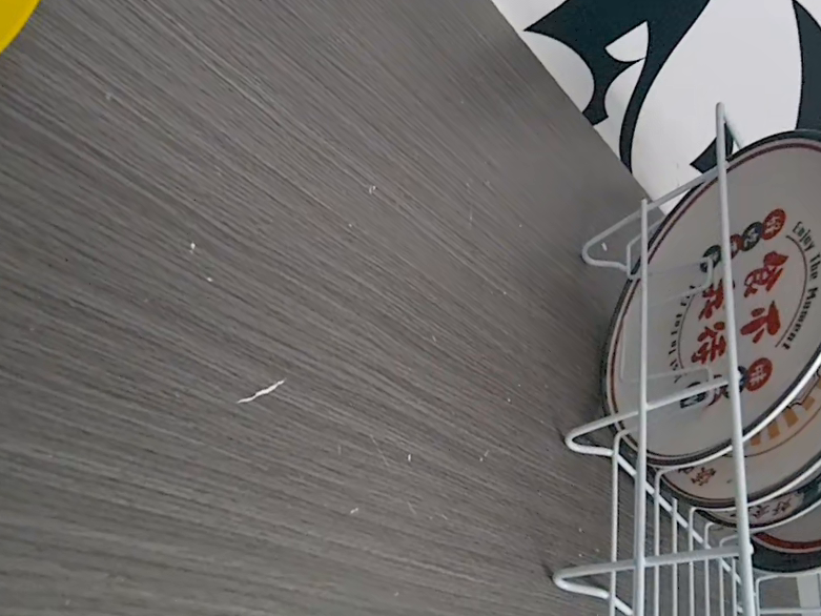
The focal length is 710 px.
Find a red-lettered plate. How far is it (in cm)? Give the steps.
Pixel: (797, 180)
Endpoints: (661, 465), (817, 132)
Size in the image = √((817 - 661)² + (465 - 132)²) = 368 px
True size ≈ 19.7 cm
Depth = focal length · true size / size in the image = 710 · 19.7 / 368 = 38.0 cm
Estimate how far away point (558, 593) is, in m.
0.40
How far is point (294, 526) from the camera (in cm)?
26.8
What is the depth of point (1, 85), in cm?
22.2
